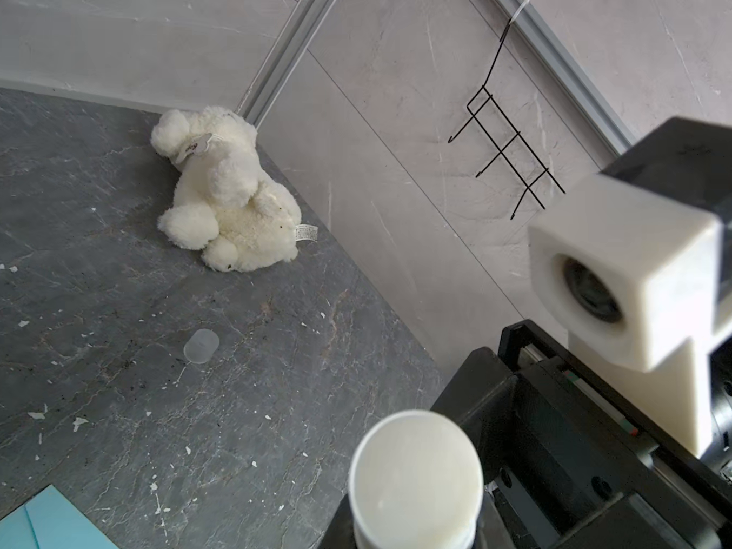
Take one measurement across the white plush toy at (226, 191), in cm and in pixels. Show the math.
Actual size ≈ 20.8 cm
Endpoints: (219, 107), (233, 269)
Size in pixels = sqrt((233 - 219)^2 + (269 - 107)^2) = 163 px
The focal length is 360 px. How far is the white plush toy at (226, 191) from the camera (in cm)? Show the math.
Distance = focal length * actual size / size in pixels = 360 * 20.8 / 163 = 45.9 cm
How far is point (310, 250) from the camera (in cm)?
64.0
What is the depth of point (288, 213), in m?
0.466
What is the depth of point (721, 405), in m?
0.139
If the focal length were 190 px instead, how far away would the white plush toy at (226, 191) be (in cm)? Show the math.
Distance = focal length * actual size / size in pixels = 190 * 20.8 / 163 = 24.2 cm
